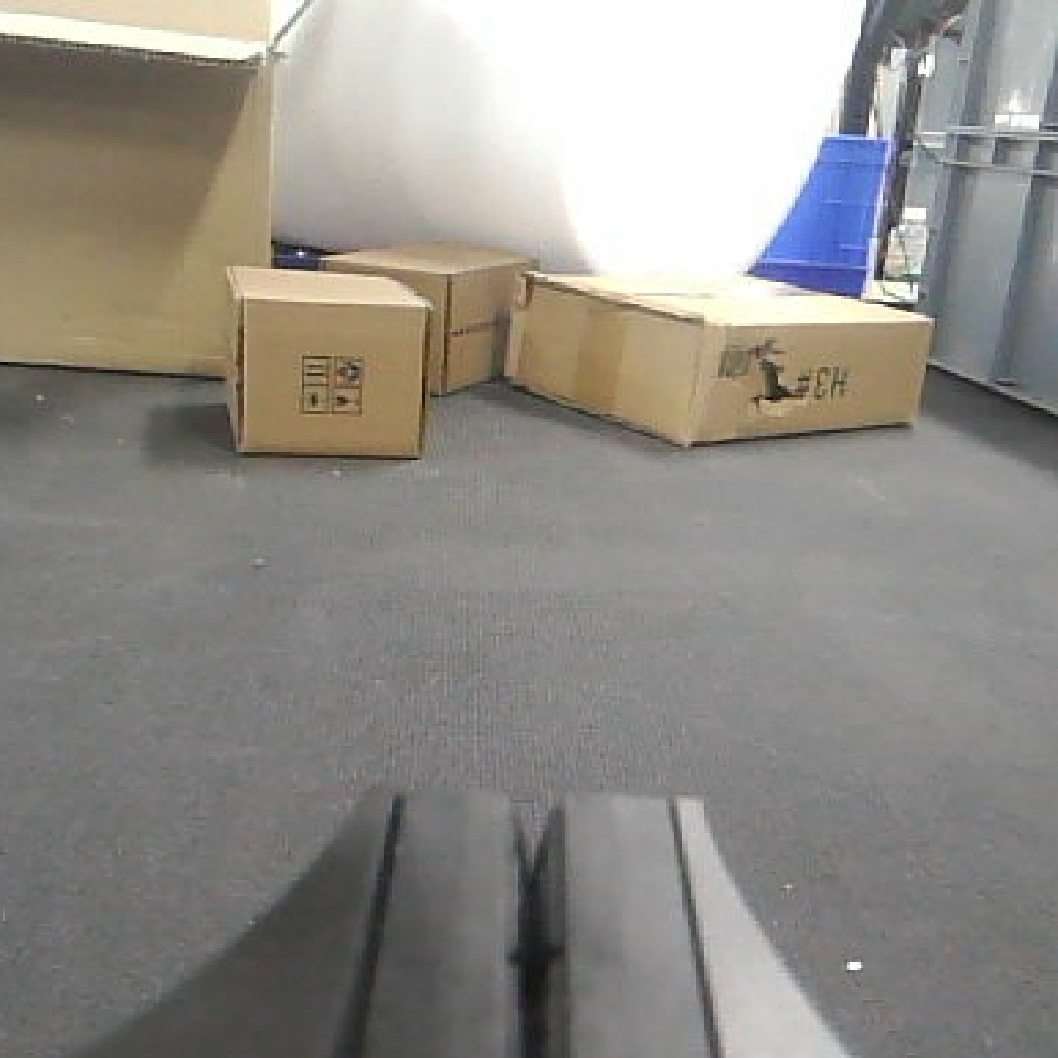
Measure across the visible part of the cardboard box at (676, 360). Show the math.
Actual span ≈ 31.2 cm
Edges: (511, 359), (925, 364)
Apparent span = √((925 − 511)² + (364 − 359)²) = 414 px
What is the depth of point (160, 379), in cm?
97.3
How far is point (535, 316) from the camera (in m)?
1.03
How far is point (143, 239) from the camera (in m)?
0.97
